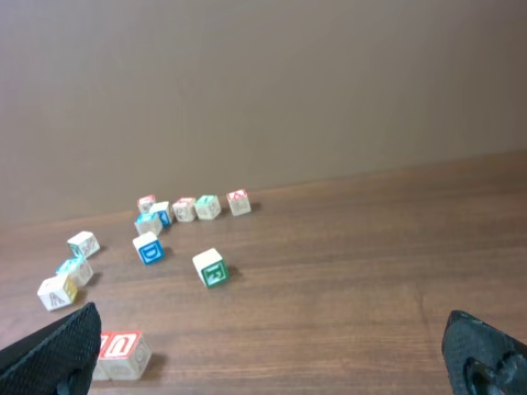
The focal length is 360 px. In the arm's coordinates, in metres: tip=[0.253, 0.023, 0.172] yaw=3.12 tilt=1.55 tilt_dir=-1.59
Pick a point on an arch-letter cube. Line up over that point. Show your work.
Arch-letter cube: pixel (57, 291)
Where the gripper would land: below the image
Error right in the image ≈ -0.306 m
Error up in the image ≈ 0.272 m
Image right, in the arm's axes = (cos(yaw), sin(yaw)) = (cos(3.12), sin(3.12)) = (-1.000, 0.022)
Image up, in the arm's axes = (-sin(yaw), cos(yaw)) = (-0.022, -1.000)
Move = error right * image right + error up * image up = -0.306 * (-1.000, 0.022) + 0.272 * (-0.022, -1.000) = (0.300, -0.279) m
Target = tip + move = (0.253, 0.023) + (0.300, -0.279) = (0.553, -0.256) m
Length of the move = sqrt(0.300^2 + (-0.279)^2) = 0.410 m
Lined up to begin with (within 0.02 m)? 0.410 >= 0.02, so no
